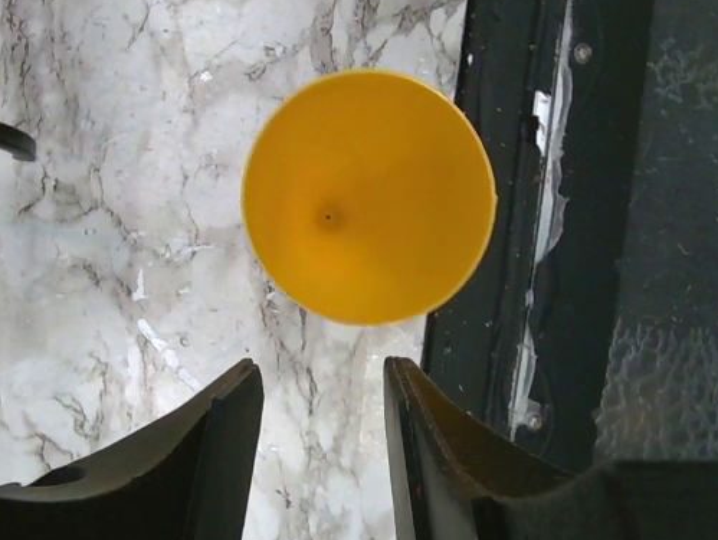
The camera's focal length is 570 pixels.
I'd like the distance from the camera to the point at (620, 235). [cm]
37.8 centimetres.
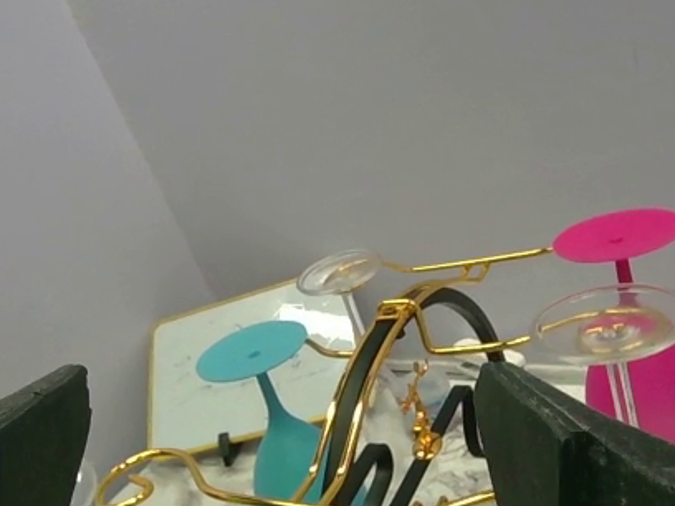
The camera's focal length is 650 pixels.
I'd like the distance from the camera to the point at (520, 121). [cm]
65.9 centimetres.
